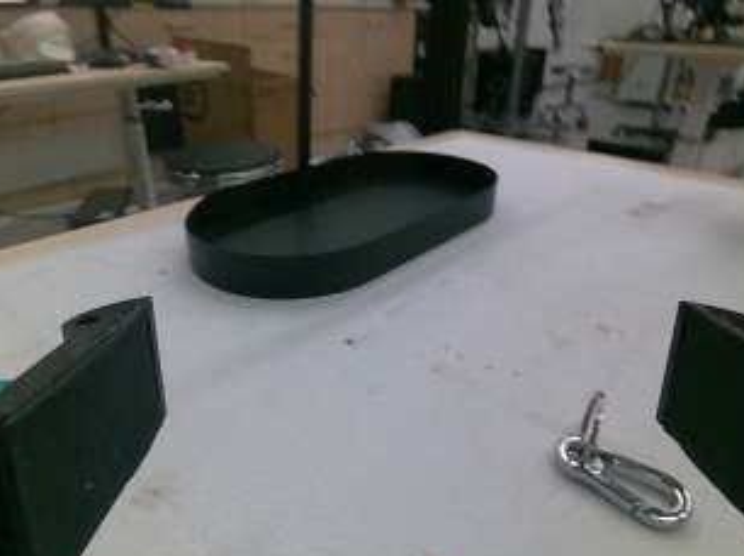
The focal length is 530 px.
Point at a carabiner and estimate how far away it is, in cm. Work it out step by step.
Pixel: (618, 472)
Edge pixels: (581, 431), (666, 530)
Size in the image = √((666 − 581)² + (530 − 431)²) = 130 px
Physical size ≈ 4.7 cm
Depth = focal length × physical size ÷ size in the image = 530 × 4.7 ÷ 130 = 19.2 cm
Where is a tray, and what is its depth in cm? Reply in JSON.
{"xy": [341, 224], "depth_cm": 45.8}
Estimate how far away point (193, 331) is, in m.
0.296
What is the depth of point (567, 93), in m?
3.655
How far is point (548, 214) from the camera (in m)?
0.500
